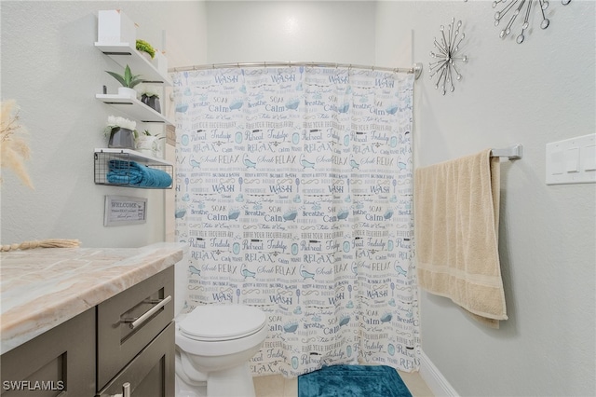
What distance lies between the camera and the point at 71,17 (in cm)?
110

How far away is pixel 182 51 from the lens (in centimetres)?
220

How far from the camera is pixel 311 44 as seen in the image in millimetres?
2756

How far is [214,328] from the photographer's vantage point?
4.70 ft

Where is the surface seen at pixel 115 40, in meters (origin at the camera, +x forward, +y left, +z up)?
(1.24, 0.76, 0.66)

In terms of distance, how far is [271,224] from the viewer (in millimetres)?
1913

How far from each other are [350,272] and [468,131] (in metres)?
1.07

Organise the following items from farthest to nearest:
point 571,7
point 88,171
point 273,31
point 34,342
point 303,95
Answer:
point 273,31, point 303,95, point 88,171, point 571,7, point 34,342

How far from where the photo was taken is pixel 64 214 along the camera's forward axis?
1.09 m

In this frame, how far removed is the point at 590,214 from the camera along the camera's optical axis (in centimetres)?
80

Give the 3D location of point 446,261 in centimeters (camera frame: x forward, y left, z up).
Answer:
(143, -72, -31)

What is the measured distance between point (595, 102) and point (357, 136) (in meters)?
1.25

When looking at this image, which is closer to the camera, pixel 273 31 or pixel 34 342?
pixel 34 342

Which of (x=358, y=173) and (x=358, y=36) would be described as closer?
(x=358, y=173)

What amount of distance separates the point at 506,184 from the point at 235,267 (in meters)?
1.51

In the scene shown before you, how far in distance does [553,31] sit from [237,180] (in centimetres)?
159

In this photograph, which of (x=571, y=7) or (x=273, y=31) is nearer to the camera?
(x=571, y=7)

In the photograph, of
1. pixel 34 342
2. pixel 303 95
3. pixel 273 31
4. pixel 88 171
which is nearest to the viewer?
pixel 34 342

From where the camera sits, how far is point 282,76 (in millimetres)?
1912

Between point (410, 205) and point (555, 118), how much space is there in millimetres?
1076

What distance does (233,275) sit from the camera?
1899 mm

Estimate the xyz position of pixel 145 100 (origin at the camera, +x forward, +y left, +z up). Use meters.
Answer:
(1.50, 0.77, 0.50)

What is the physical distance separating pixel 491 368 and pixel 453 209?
0.68 metres
